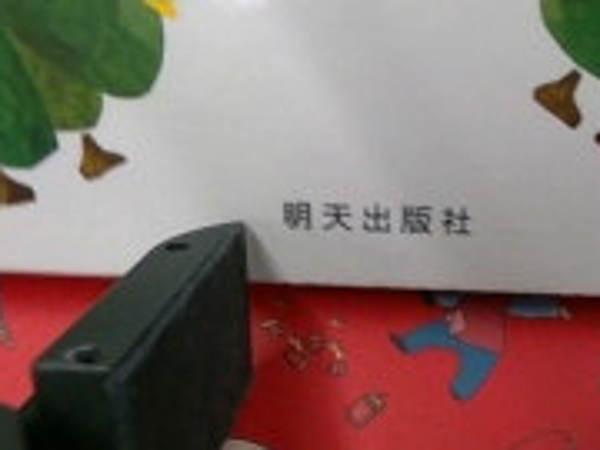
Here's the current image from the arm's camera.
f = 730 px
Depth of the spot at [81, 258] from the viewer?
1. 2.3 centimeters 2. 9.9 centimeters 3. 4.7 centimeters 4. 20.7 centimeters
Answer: 2.
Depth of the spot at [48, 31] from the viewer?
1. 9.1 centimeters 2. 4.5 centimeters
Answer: 1.
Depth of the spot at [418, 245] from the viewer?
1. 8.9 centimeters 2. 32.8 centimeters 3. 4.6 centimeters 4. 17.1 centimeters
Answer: 1.
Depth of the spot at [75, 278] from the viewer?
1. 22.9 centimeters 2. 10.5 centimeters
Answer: 2.
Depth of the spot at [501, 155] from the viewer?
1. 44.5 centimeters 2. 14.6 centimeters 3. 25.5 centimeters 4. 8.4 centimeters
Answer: 4.
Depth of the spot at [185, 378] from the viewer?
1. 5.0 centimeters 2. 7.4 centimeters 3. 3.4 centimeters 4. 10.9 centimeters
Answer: 2.
